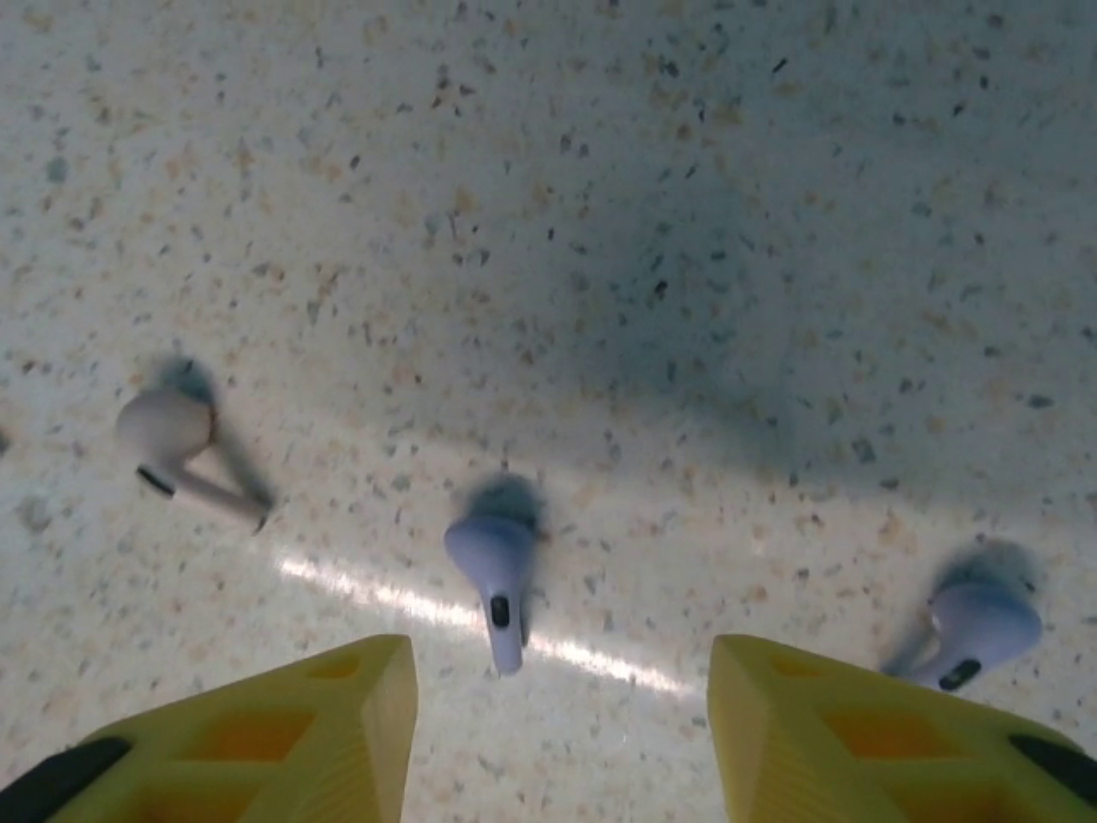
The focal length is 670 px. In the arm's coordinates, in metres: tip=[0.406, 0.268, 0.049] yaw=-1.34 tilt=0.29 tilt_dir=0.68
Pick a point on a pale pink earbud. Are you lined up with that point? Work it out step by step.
Pale pink earbud: at (168, 429)
Where the gripper would land: (583, 564)
Error right in the image ≈ -0.075 m
Error up in the image ≈ 0.027 m
Image right, in the arm's axes = (cos(yaw), sin(yaw)) = (cos(-1.34), sin(-1.34)) = (0.229, -0.973)
Image up, in the arm's axes = (-sin(yaw), cos(yaw)) = (0.973, 0.229)
Move = error right × image right + error up × image up = -0.075 × (0.229, -0.973) + 0.027 × (0.973, 0.229) = (0.009, 0.079) m
Goal = tip + move = (0.406, 0.268) + (0.009, 0.079) = (0.415, 0.347) m
Length of the move = √(0.009² + 0.079²) = 0.080 m
Lined up (within 0.02 m)? 0.080 ≥ 0.02, so no
